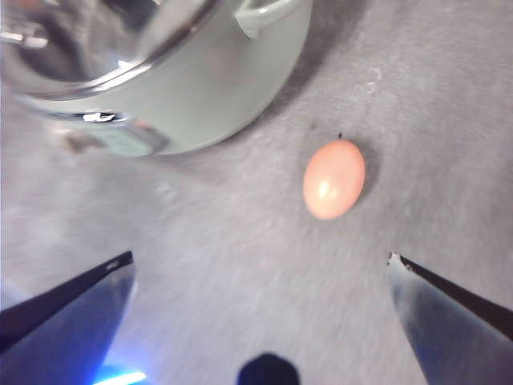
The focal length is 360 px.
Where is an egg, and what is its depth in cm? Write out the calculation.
Location: (333, 180)
Opposite edges: (334, 141), (334, 217)
Size in pixels = 217 - 141 = 76 px
Actual size ≈ 5.6 cm
Distance from the camera = focal length · actual size / size in pixels = 360 · 5.6 / 76 = 26.5 cm
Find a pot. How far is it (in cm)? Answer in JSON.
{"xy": [136, 78], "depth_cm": 20.7}
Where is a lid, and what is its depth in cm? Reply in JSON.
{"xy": [66, 48], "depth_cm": 31.4}
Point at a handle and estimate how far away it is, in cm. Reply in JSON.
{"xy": [252, 19], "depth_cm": 21.1}
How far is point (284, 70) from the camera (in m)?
0.28
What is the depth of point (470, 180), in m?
0.26
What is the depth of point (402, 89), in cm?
29.0
